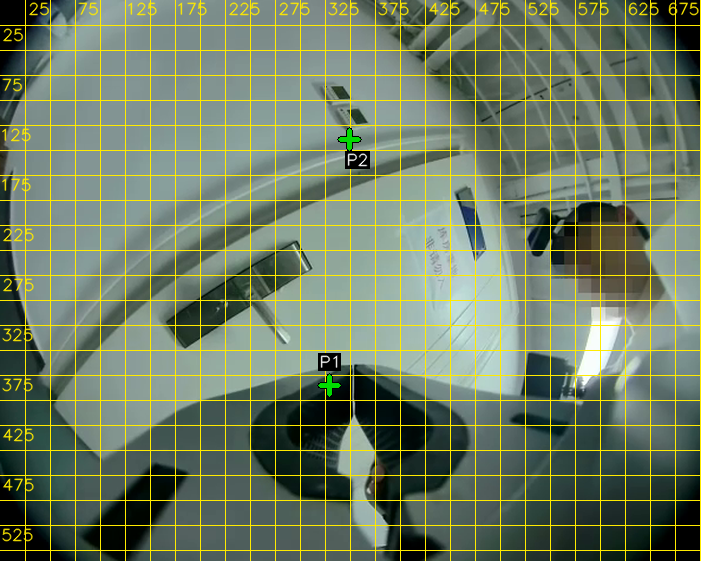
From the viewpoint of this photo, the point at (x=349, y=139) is 0.479 meters away.
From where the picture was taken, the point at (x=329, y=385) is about 0.081 meters away.
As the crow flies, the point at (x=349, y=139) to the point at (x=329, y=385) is 0.640 meters.
